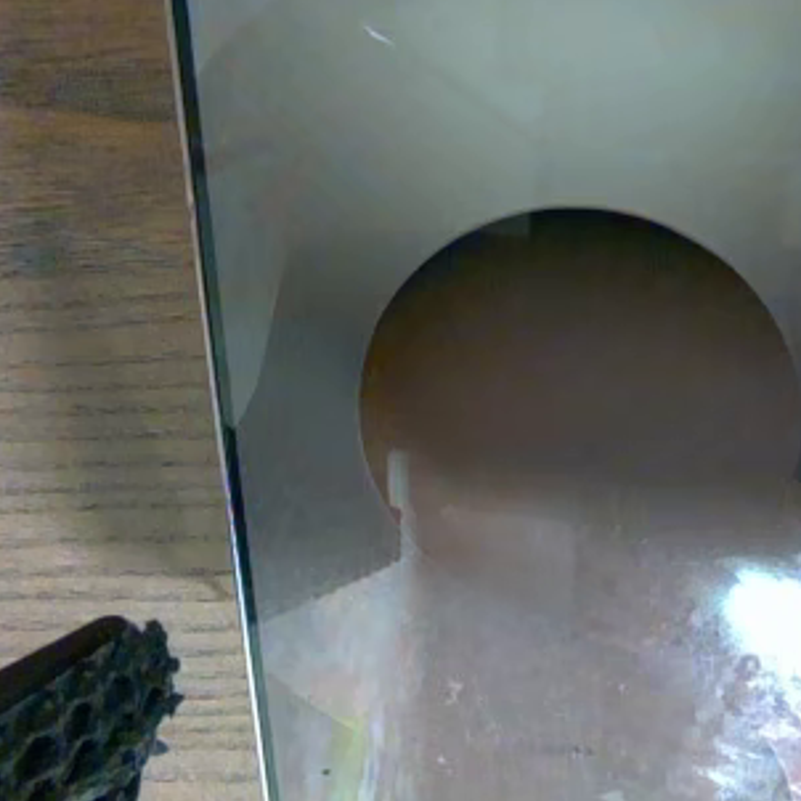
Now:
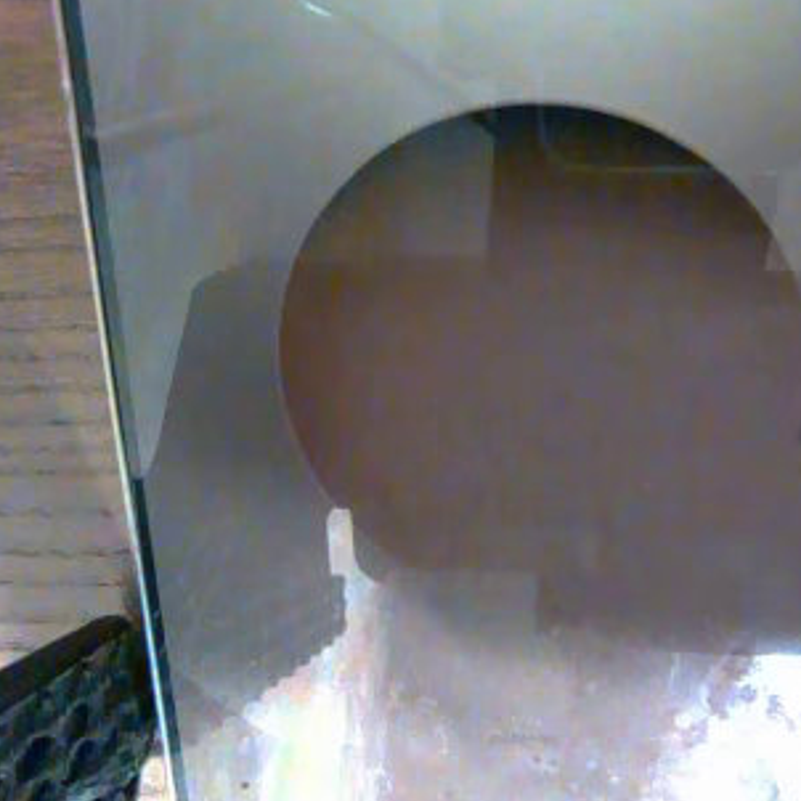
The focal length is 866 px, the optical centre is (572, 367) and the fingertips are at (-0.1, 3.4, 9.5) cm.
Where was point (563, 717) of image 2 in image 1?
[598, 712]
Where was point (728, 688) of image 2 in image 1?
[740, 687]
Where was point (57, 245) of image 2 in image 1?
[171, 317]
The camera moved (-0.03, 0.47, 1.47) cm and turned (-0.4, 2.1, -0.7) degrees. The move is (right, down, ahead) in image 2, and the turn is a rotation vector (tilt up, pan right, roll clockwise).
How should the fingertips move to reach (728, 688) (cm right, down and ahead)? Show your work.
Same point in image 1: (740, 687)
Lens distortion: small
Without the rotation = (740, 687) rotated by (0.4, -2.1, 0.7) degrees = (703, 680)
Disparity in x = 703 - 728 = -25 px
Pixels from centre = 703 - 572 = 131 px
Depth = (focal length · move right - pixels from centre · move ahead) / disparity = (866 · (-0.03) - 131 · 1.47) / (-25) = (-25.98 - 192.57) / (-25) = -218.55 / (-25) = 8.7 cm
Right of the camera = (x - centre x) · depth / focal length = (728 - 572) · 8.7 / 866 = 1.6 cm
Down from the camera = (y - centre y) · depth / focal length = (688 - 367) · 8.7 / 866 = 3.2 cm
From the fingertips = (right, down, depth) - fingertips = (1.6, 3.2, 8.7) - (-0.1, 3.4, 9.5) = (1.7, -0.2, -0.8) cm
Between the fingers? yes
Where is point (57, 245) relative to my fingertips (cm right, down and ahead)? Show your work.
Same point in image 1: (171, 317)
Lens distortion: small
Without the rotation = (171, 317) rotated by (0.4, -2.1, 0.7) degrees = (132, 305)
Disparity in x = 132 - 57 = 75 px
Pixels from centre = 132 - 572 = -440 px
Depth = (focal length · move right - pixels from centre · move ahead) / disparity = (866 · (-0.03) - (-440) · 1.47) / 75 = (-25.98 - (-646.8)) / 75 = 620.82 / 75 = 8.3 cm
Right of the camera = (x - centre x) · depth / focal length = (57 - 572) · 8.3 / 866 = -4.9 cm
Down from the camera = (y - centre y) · depth / focal length = (245 - 367) · 8.3 / 866 = -1.2 cm
From the fingertips = (right, down, depth) - fingertips = (-4.9, -1.2, 8.3) - (-0.1, 3.4, 9.5) = (-4.8, -4.6, -1.2) cm
Between the fingers? no
